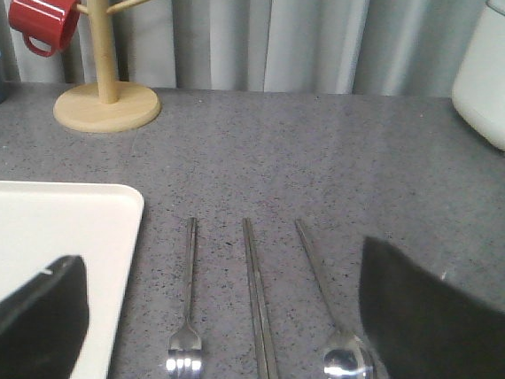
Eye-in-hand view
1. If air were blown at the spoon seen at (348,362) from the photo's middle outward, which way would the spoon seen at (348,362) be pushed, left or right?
right
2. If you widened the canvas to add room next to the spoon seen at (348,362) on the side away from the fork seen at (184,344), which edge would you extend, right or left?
right
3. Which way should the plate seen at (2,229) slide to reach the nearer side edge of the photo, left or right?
left
